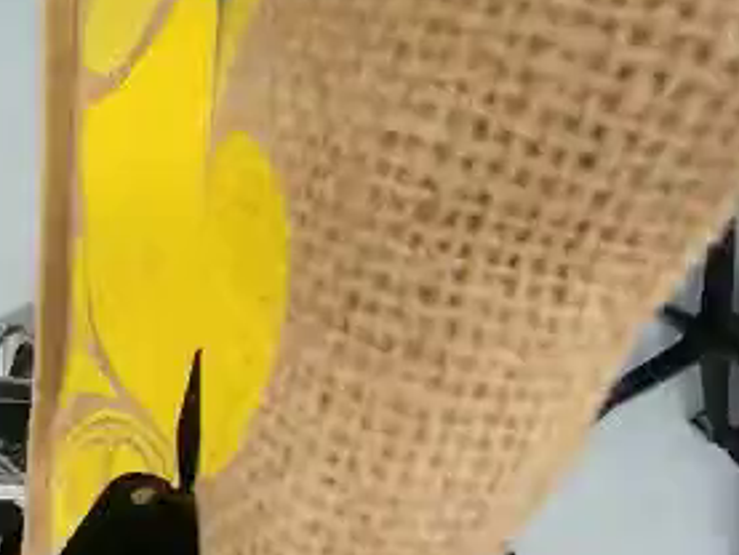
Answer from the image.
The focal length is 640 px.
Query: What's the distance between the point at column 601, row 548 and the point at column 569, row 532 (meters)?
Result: about 0.11 m
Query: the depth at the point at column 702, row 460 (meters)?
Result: about 1.76 m
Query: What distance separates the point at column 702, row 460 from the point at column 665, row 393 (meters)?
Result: about 0.24 m
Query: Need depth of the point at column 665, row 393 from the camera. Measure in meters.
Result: about 1.66 m
